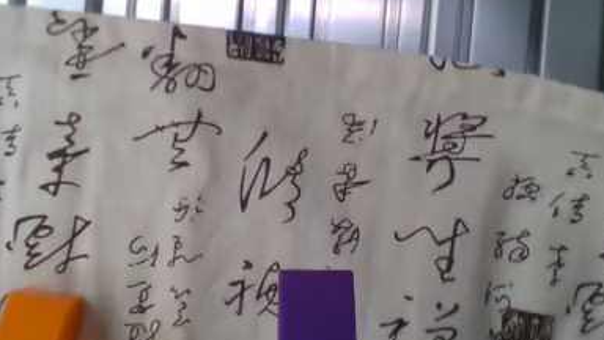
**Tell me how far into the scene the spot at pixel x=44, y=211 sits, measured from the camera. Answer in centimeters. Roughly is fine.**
38 cm.

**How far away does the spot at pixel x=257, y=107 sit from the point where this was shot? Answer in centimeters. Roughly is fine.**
38 cm.

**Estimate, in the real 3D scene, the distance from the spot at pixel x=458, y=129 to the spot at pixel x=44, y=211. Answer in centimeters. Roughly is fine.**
22 cm.

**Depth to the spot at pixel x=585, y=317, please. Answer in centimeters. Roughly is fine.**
38 cm.

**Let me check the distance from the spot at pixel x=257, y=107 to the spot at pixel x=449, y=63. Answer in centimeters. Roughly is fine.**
10 cm.

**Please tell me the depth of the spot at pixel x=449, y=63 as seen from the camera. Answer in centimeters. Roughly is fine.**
38 cm.

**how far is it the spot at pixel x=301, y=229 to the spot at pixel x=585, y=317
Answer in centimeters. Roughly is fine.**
16 cm.

